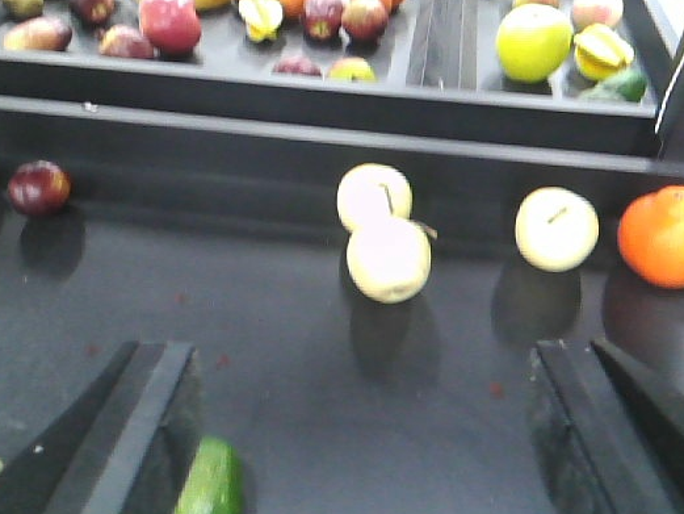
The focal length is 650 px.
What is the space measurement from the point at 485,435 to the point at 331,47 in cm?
73.0

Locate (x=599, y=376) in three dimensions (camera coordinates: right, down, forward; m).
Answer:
(0.042, 0.019, 0.106)

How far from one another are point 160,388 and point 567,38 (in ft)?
3.120

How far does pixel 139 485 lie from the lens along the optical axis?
0.088 m

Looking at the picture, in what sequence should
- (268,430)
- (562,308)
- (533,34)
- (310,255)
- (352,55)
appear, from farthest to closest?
(352,55)
(533,34)
(310,255)
(562,308)
(268,430)

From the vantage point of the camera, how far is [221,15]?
1144 millimetres

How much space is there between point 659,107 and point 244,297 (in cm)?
51.4

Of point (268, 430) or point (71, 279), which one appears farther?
point (71, 279)

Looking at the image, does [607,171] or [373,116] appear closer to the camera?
[607,171]

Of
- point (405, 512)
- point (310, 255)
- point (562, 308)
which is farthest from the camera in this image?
point (310, 255)

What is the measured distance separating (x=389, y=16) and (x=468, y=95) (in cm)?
41.7

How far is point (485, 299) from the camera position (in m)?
0.652

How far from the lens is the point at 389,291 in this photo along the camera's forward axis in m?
0.616

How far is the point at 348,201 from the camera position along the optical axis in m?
0.685

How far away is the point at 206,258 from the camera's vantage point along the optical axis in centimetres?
69.9

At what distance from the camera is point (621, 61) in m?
0.928

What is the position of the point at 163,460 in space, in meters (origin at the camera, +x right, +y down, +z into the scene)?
(-0.026, 0.030, 0.098)

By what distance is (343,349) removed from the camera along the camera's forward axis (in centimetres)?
60.7

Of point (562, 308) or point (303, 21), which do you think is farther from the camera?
point (303, 21)

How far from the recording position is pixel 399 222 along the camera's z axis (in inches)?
24.72

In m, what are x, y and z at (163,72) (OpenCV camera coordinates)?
(-0.234, -0.242, 0.846)

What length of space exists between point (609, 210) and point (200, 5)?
0.796 meters

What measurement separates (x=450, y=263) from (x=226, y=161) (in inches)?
11.80
